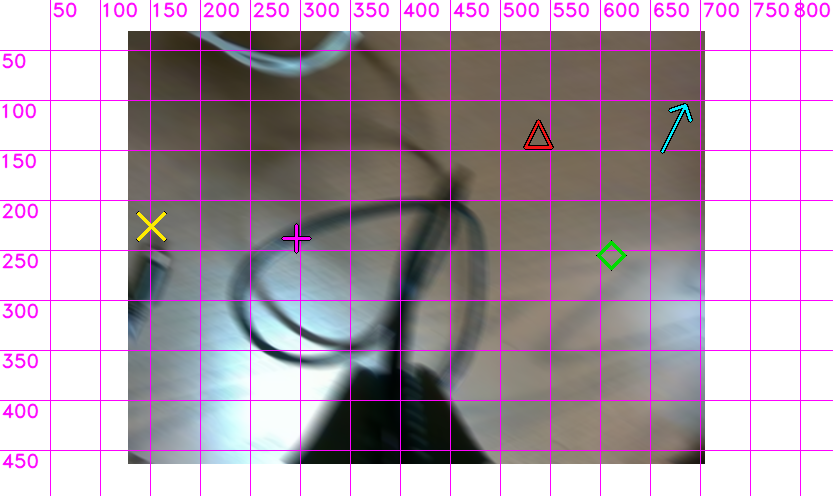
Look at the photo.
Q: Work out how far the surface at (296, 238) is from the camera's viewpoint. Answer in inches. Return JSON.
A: {"result_in": 8.4}
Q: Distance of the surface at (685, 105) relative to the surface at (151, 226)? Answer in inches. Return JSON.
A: {"result_in": 14.2}
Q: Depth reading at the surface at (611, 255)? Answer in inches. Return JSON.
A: {"result_in": 11.8}
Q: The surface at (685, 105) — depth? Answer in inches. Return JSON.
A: {"result_in": 12.1}
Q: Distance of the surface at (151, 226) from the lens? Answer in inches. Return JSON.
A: {"result_in": 7.4}
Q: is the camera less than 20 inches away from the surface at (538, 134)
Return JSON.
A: {"result": true}
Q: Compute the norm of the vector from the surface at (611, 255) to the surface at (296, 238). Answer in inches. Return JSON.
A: {"result_in": 8.8}
